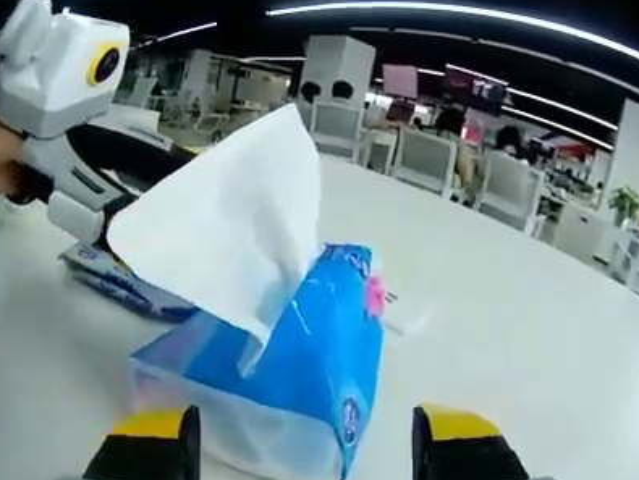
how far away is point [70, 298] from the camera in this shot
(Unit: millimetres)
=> 205mm
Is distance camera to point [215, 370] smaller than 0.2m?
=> yes
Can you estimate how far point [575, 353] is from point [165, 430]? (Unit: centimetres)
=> 36.9cm
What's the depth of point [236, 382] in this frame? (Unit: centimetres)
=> 10.9cm
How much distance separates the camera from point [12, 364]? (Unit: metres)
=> 0.132m
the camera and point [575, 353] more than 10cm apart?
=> yes
